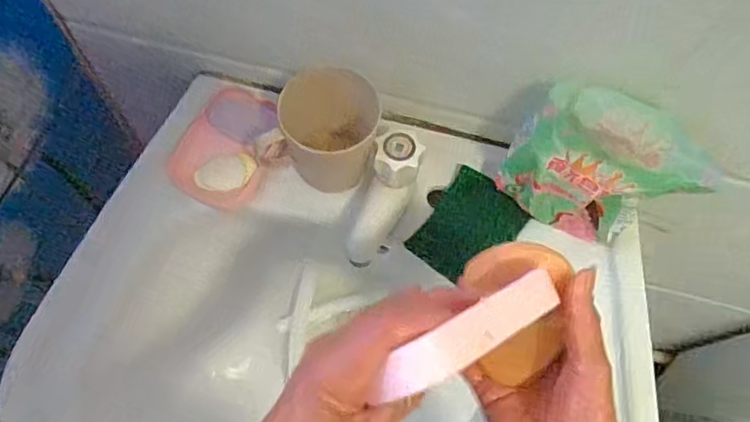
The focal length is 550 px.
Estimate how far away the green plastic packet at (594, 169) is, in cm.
50.6
